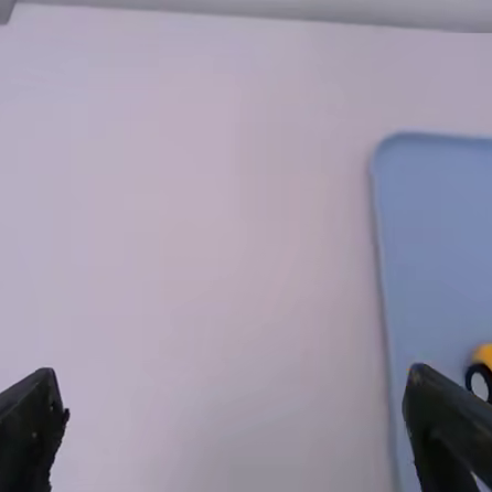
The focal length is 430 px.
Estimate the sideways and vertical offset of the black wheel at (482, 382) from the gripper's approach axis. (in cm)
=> right: 15.2 cm / down: 12.3 cm
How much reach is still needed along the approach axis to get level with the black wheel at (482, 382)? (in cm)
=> 12.6 cm
